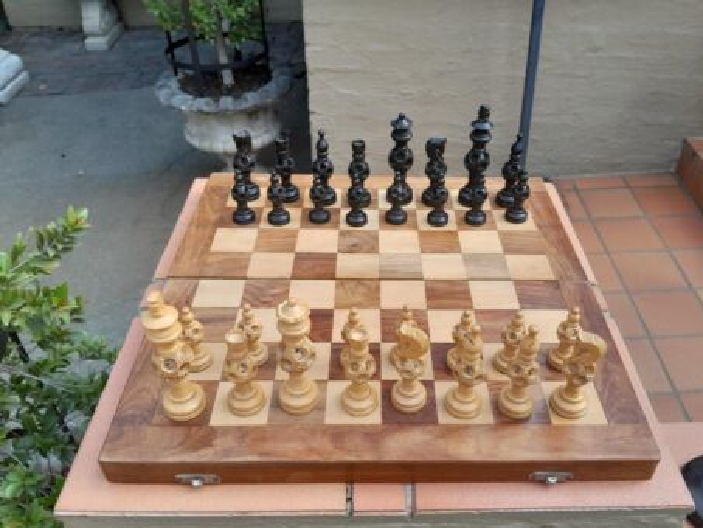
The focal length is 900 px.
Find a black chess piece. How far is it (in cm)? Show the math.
Pixel: (477, 156)
Edges: (467, 205), (486, 106)
Size in the image = sqrt((486 - 467)^2 + (205 - 106)^2) = 101 px
True size ≈ 9.8 cm
Depth = focal length * true size / size in the image = 900 * 9.8 / 101 = 87.3 cm
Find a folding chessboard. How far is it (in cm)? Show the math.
Pixel: (380, 300)
Edges: (143, 347), (618, 351)
Size in the image = sqrt((618 - 143)^2 + (351 - 347)^2) = 475 px
True size ≈ 40.3 cm
Depth = focal length * true size / size in the image = 900 * 40.3 / 475 = 76.4 cm
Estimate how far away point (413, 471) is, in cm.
68.5
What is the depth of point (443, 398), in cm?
71.2
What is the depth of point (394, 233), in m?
0.872
